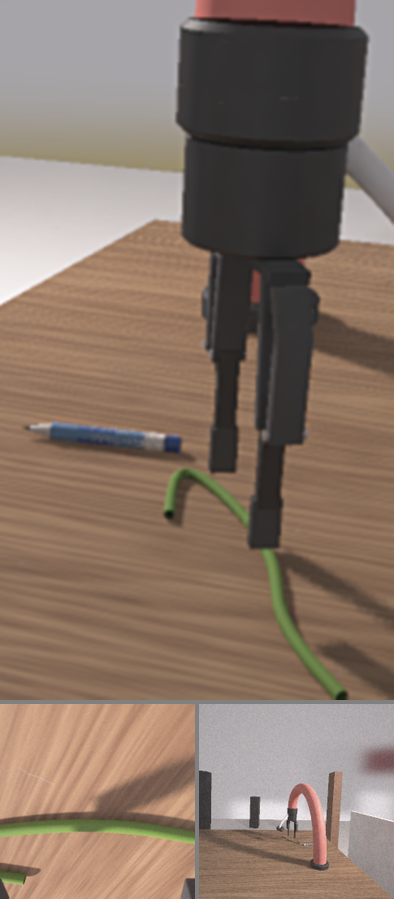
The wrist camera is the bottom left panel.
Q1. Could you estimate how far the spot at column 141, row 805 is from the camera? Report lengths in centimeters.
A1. 10.2 centimeters

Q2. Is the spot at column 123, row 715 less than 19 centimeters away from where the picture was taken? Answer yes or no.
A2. yes

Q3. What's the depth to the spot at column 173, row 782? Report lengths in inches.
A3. 3.7 inches

